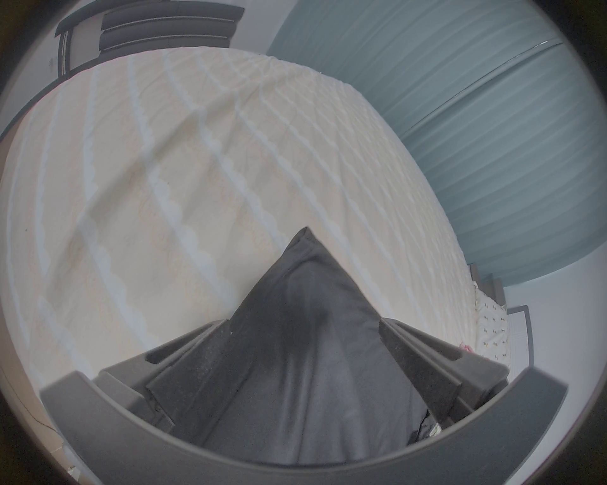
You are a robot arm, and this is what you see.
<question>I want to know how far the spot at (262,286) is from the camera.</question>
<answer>~14.5cm.</answer>
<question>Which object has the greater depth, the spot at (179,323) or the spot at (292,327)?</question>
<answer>The spot at (292,327).</answer>
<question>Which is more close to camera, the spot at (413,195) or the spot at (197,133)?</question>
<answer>The spot at (197,133).</answer>
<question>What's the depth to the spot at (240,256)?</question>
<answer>~14.6cm.</answer>
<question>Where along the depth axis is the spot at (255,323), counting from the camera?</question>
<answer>~12.7cm.</answer>
